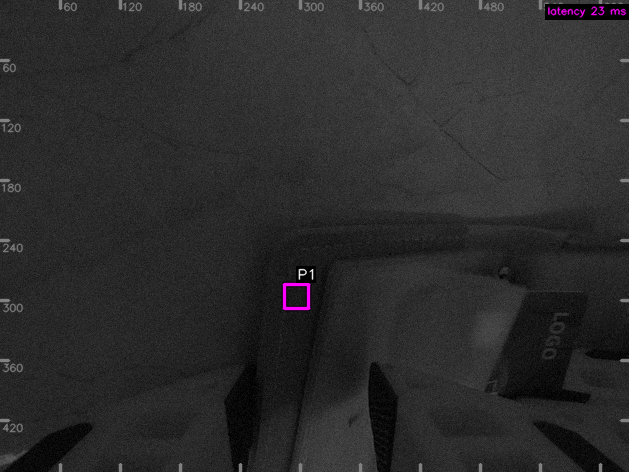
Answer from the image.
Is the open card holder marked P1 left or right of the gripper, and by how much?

left 0.004 meters

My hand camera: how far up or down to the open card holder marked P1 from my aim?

up 0.022 meters

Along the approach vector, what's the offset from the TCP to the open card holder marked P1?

0.005 meters

